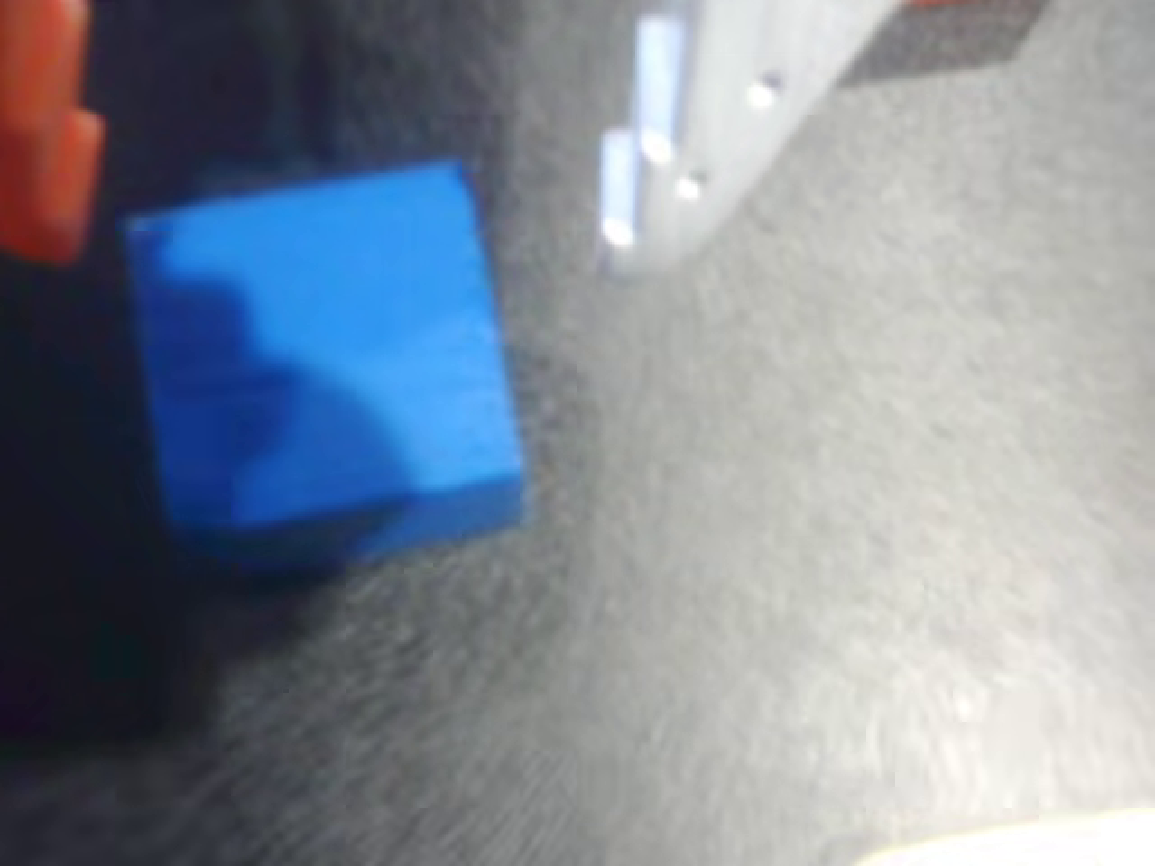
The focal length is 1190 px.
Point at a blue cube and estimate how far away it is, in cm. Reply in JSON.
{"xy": [331, 401], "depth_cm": 10.5}
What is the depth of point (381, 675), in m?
0.13
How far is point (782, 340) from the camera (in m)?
0.14
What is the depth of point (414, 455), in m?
0.10
